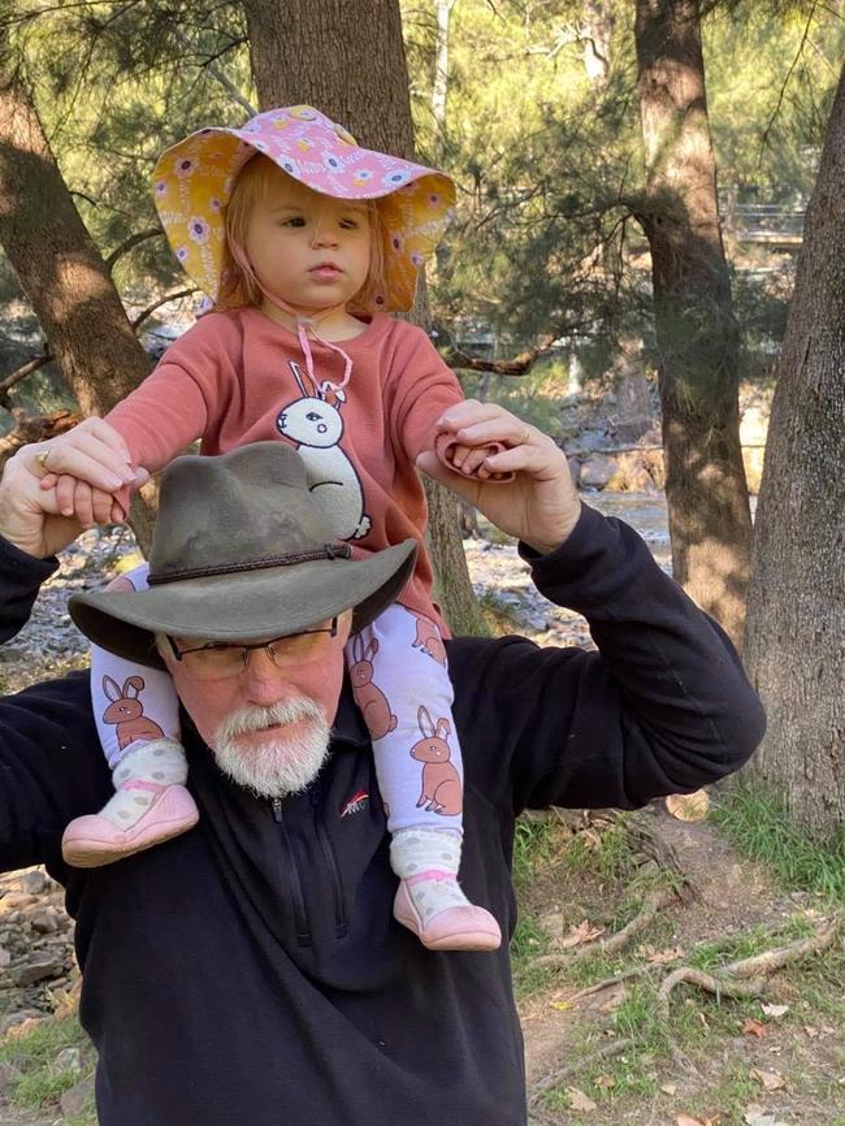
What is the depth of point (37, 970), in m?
4.652
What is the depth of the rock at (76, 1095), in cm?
354.3
